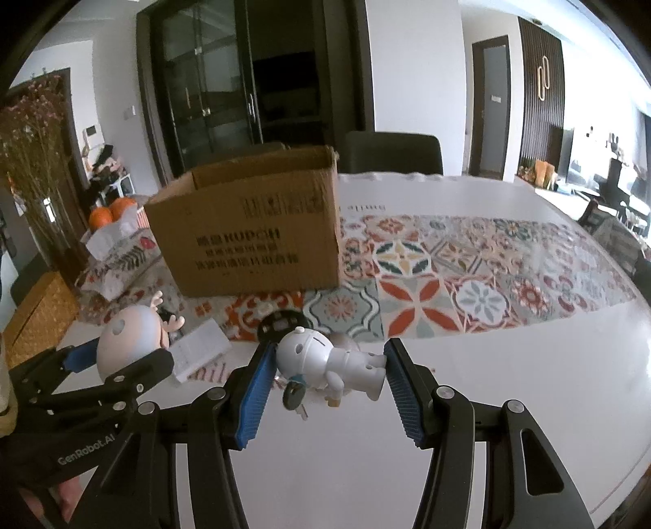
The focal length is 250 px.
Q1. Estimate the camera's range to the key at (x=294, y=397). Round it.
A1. Estimated at 11 centimeters.

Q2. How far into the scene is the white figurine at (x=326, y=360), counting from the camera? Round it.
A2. Maybe 10 centimeters.

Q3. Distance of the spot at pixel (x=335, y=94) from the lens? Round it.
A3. That's 133 centimeters.

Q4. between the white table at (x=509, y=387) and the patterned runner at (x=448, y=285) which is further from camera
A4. My answer is the patterned runner.

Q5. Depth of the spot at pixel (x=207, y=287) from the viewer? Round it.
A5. Depth: 31 centimeters.

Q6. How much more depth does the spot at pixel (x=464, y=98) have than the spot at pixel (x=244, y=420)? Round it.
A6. 102 centimeters farther.

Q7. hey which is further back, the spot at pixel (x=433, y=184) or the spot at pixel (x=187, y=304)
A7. My answer is the spot at pixel (x=433, y=184).

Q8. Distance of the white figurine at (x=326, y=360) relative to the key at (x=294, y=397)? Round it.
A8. About 3 centimeters, straight-line.

